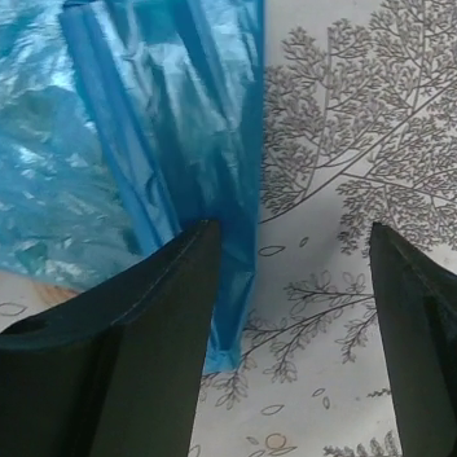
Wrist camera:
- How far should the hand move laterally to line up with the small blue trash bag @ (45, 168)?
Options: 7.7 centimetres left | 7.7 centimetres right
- 7.7 centimetres left
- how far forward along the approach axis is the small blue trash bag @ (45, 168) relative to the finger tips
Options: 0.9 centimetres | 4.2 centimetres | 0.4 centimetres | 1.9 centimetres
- 1.9 centimetres
